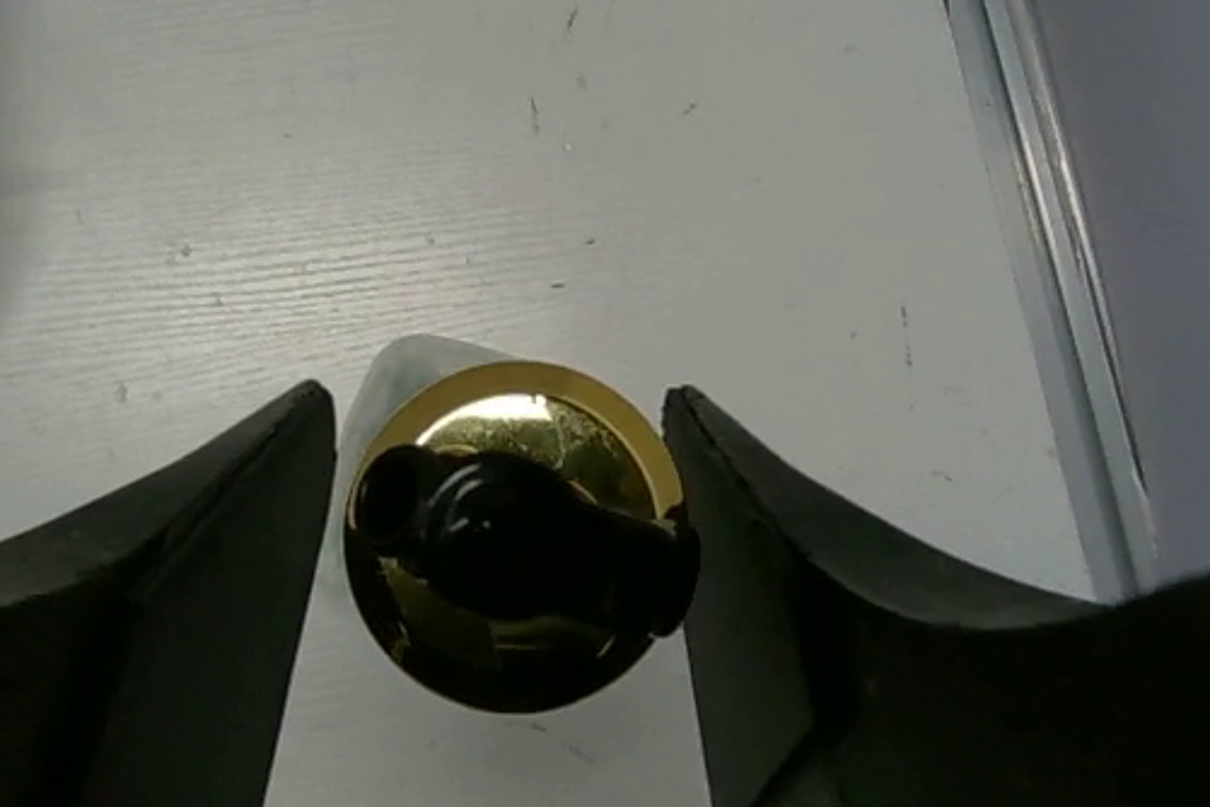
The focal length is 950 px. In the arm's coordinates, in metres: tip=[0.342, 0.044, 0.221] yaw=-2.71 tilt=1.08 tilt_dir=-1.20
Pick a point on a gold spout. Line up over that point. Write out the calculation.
Gold spout: pixel (525, 436)
Where the gripper would land: (496, 407)
Error right in the image ≈ 0.001 m
Error up in the image ≈ -0.006 m
Image right, in the arm's axes = (cos(yaw), sin(yaw)) = (cos(-2.71), sin(-2.71)) = (-0.908, -0.418)
Image up, in the arm's axes = (-sin(yaw), cos(yaw)) = (0.418, -0.908)
Move = error right × image right + error up × image up = 0.001 × (-0.908, -0.418) + (-0.006) × (0.418, -0.908) = (-0.003, 0.005) m
New position = tip + move = (0.342, 0.044) + (-0.003, 0.005) = (0.339, 0.049) m
Distance to move = √((-0.003)² + 0.005²) = 0.006 m
Lined up already (within 0.02 m)? 0.006 < 0.02, so yes
